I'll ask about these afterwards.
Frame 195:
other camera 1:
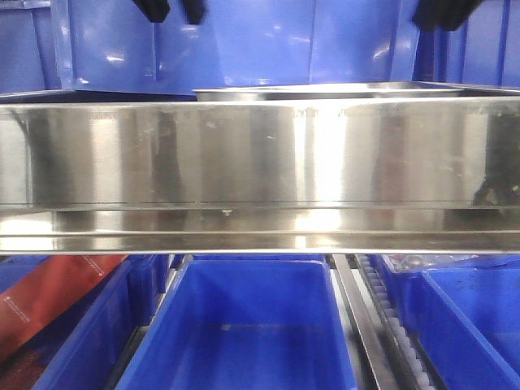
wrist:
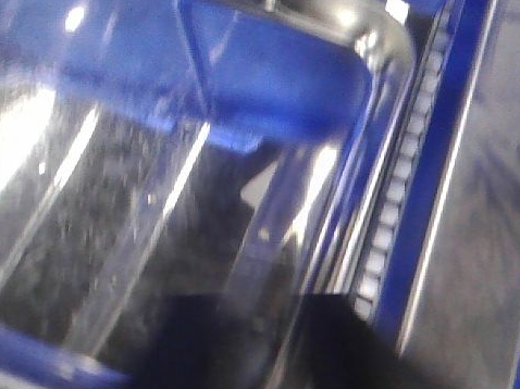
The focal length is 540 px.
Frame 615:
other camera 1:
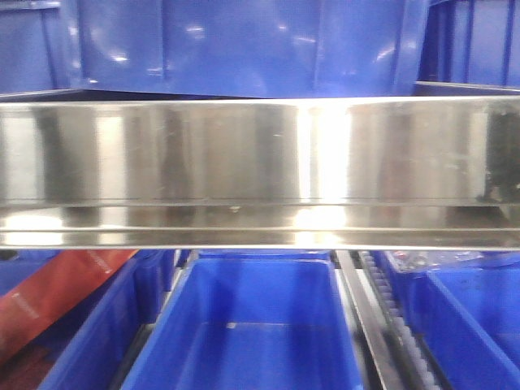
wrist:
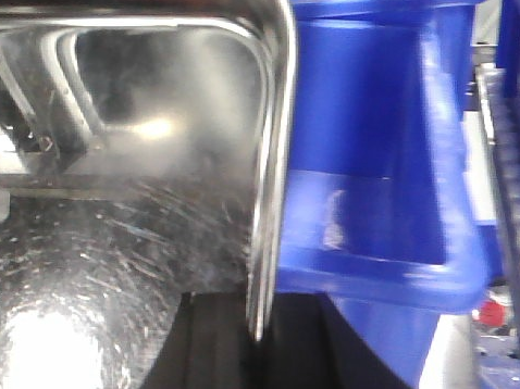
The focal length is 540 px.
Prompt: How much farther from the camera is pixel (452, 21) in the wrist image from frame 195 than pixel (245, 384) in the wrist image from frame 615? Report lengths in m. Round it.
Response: 0.14 metres.

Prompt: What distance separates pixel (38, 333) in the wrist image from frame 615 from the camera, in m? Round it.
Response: Approximately 0.19 metres.

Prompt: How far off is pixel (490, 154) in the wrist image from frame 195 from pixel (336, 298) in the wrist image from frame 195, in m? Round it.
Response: Approximately 0.11 metres.

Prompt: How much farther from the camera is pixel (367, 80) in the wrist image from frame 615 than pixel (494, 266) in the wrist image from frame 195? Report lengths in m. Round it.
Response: 0.35 metres.

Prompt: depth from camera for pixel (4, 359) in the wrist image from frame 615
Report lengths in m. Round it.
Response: Approximately 0.20 metres.

